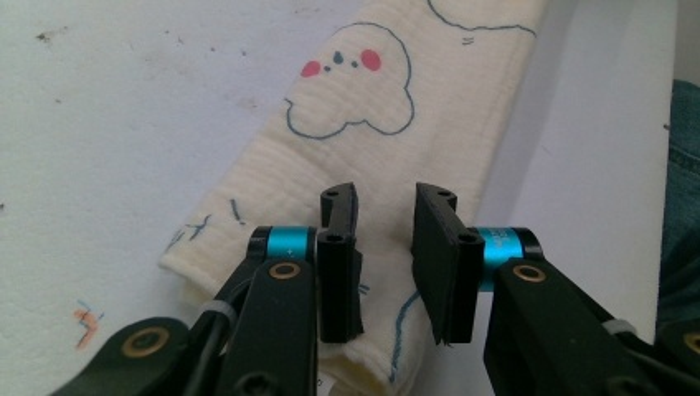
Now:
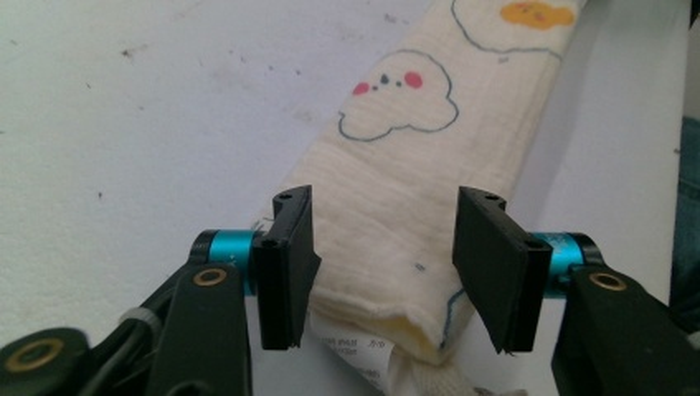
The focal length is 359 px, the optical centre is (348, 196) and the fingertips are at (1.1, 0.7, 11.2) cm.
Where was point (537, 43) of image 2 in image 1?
[506, 19]
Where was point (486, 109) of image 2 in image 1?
[449, 101]
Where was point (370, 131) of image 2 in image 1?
[323, 126]
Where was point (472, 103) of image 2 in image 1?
[435, 93]
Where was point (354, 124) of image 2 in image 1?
[304, 116]
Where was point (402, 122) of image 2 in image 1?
[357, 116]
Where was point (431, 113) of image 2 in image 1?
[389, 104]
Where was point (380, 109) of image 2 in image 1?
[333, 97]
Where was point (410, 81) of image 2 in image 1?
[367, 62]
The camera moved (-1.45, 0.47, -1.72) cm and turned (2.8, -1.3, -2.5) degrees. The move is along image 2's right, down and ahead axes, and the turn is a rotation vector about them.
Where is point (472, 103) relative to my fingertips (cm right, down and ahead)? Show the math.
Same point in image 1: (435, 93)
Lens distortion: small
With the camera's turn undone = (435, 93) rotated by (-2.8, 1.3, 2.5) degrees = (447, 115)
Parallax in x = 447 - 472 = -25 px
Pixels from centre = 447 - 348 = 99 px
Depth = (focal length * move right - pixels from centre * move ahead) / parallax = (359 * (-1.45) - 99 * (-1.72)) / (-25) = (-520.55 - (-170.28)) / (-25) = -350.27 / (-25) = 14.0 cm
Right of the camera = (x - centre x) * depth / focal length = (472 - 348) * 14.0 / 359 = 4.8 cm
Down from the camera = (y - centre y) * depth / focal length = (103 - 196) * 14.0 / 359 = -3.6 cm
Offset = (right, down, depth) - fingertips = (4.8, -3.6, 14.0) - (1.1, 0.7, 11.2) = (3.7, -4.3, 2.8) cm
Between the fingers? no
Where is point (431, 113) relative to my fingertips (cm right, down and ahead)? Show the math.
Same point in image 1: (389, 104)
Lens distortion: small
With the camera's turn undone = (389, 104) rotated by (-2.8, 1.3, 2.5) degrees = (400, 124)
Parallax in x = 400 - 431 = -31 px
Pixels from centre = 400 - 348 = 52 px
Depth = (focal length * move right - pixels from centre * move ahead) / parallax = (359 * (-1.45) - 52 * (-1.72)) / (-31) = (-520.55 - (-89.44)) / (-31) = -431.11 / (-31) = 13.9 cm
Right of the camera = (x - centre x) * depth / focal length = (431 - 348) * 13.9 / 359 = 3.2 cm
Down from the camera = (y - centre y) * depth / focal length = (113 - 196) * 13.9 / 359 = -3.2 cm
Offset = (right, down, depth) - fingertips = (3.2, -3.2, 13.9) - (1.1, 0.7, 11.2) = (2.1, -3.9, 2.7) cm
Between the fingers? no
